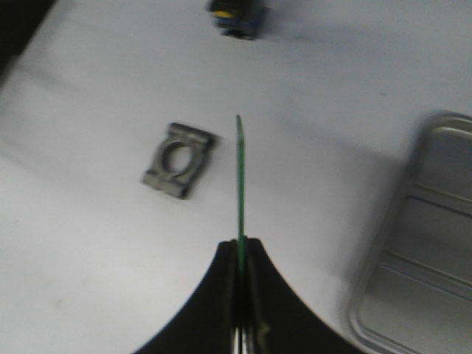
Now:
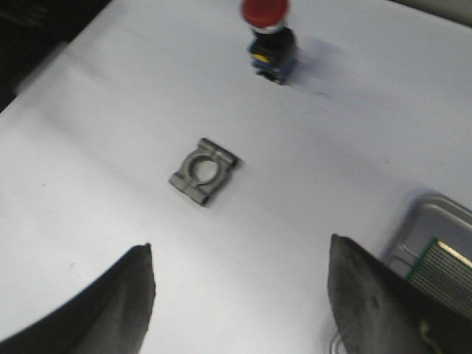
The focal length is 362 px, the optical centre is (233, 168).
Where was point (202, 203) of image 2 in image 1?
[181, 196]
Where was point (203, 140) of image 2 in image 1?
[172, 125]
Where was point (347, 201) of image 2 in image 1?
[343, 150]
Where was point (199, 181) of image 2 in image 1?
[175, 172]
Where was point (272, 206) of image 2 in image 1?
[261, 177]
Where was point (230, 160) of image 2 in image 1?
[205, 140]
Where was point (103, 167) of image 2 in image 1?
[74, 184]
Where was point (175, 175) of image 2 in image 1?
[148, 172]
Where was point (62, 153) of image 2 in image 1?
[29, 181]
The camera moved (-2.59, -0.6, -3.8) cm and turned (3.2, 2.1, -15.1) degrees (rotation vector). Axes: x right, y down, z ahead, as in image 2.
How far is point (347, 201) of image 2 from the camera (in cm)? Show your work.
Match in image 1: (343, 150)
Lens distortion: small
With the camera's turn undone = (343, 150) rotated by (-3.2, -2.1, 15.1) degrees = (327, 197)
Disparity in x = 327 - 347 = -20 px
Pixels from centre = 327 - 233 = 94 px
Depth = (focal length * move right - pixels from centre * move ahead) / disparity = (362 * (-2.59) - 94 * (-3.8)) / (-20) = (-937.58 - (-357.2)) / (-20) = -580.38 / (-20) = 29.0 cm
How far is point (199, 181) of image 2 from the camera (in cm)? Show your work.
Match in image 1: (175, 172)
Lens distortion: small
With the camera's turn undone = (175, 172) rotated by (-3.2, -2.1, 15.1) degrees = (160, 175)
Disparity in x = 160 - 199 = -39 px
Pixels from centre = 160 - 233 = -73 px
Depth = (focal length * move right - pixels from centre * move ahead) / disparity = (362 * (-2.59) - (-73) * (-3.8)) / (-39) = (-937.58 - 277.4) / (-39) = -1214.98 / (-39) = 31.2 cm
